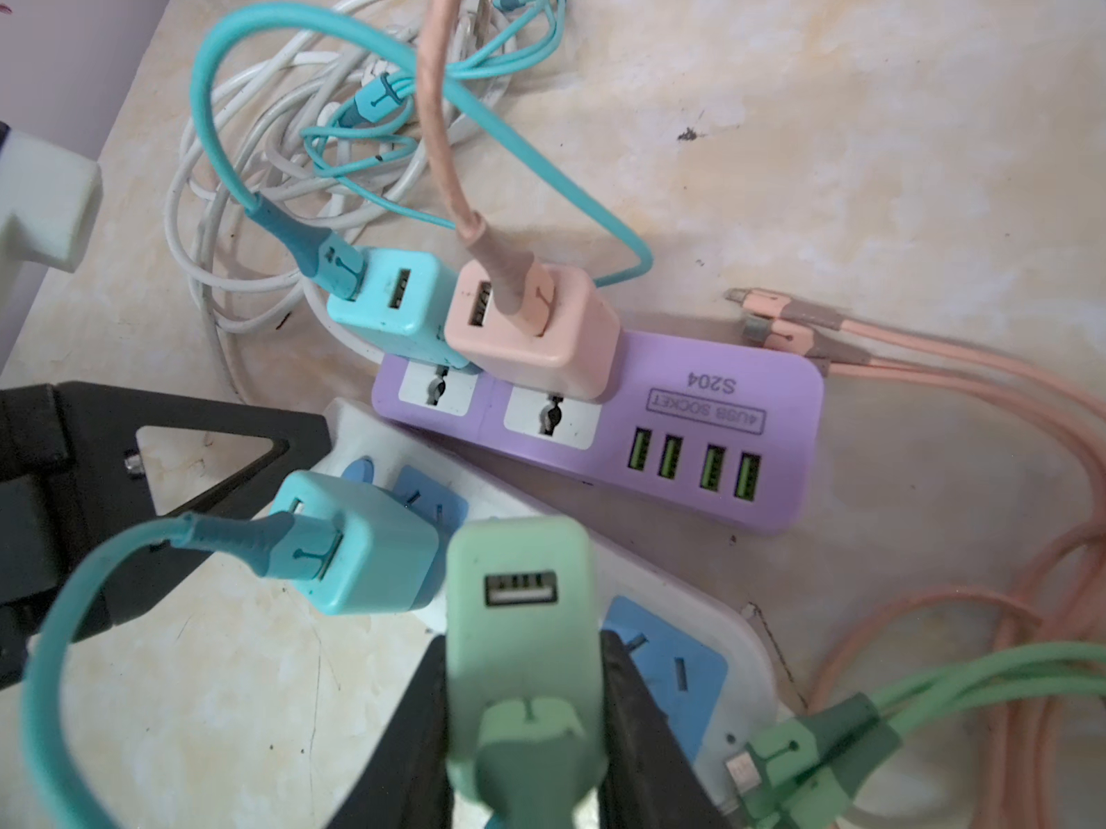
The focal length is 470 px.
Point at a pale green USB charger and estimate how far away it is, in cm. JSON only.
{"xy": [521, 594], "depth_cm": 7.8}
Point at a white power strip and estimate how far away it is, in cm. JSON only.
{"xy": [744, 629], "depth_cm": 12.9}
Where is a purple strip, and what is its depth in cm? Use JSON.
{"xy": [709, 399], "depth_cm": 14.3}
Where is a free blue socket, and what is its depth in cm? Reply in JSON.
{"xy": [664, 660], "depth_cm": 13.1}
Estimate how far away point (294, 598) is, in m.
0.22
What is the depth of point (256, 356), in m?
0.28
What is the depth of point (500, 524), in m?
0.08
